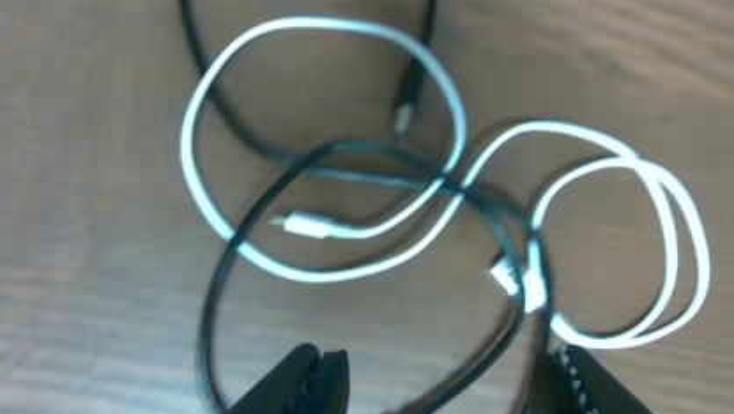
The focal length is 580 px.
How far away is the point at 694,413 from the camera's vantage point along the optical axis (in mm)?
253

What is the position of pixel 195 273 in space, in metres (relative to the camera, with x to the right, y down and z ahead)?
(-0.068, 0.026, 0.243)

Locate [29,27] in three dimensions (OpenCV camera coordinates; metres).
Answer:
(-0.139, -0.075, 0.252)

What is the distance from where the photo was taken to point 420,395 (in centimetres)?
24.4

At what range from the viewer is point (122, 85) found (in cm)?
25.2

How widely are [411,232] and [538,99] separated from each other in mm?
91

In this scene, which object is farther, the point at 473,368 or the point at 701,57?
the point at 701,57

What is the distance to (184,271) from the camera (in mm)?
243

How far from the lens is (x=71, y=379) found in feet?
0.765

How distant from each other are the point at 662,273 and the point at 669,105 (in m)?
0.087

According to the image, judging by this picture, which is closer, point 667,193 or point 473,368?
point 473,368

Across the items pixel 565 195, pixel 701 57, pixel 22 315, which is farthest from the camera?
pixel 701 57

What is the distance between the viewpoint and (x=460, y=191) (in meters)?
0.256

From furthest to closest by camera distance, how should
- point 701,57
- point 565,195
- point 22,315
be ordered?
point 701,57 > point 565,195 > point 22,315

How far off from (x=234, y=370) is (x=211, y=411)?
1.7 centimetres

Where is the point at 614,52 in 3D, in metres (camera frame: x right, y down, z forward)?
(0.128, -0.080, 0.279)

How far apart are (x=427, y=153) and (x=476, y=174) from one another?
2.5 centimetres

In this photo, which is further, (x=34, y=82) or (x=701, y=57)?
(x=701, y=57)

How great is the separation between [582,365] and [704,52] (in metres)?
0.274

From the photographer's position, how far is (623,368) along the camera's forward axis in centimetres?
25.3

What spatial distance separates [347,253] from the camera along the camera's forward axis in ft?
0.821

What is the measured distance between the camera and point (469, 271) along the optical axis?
0.254 meters

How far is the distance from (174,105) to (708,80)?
0.265 metres
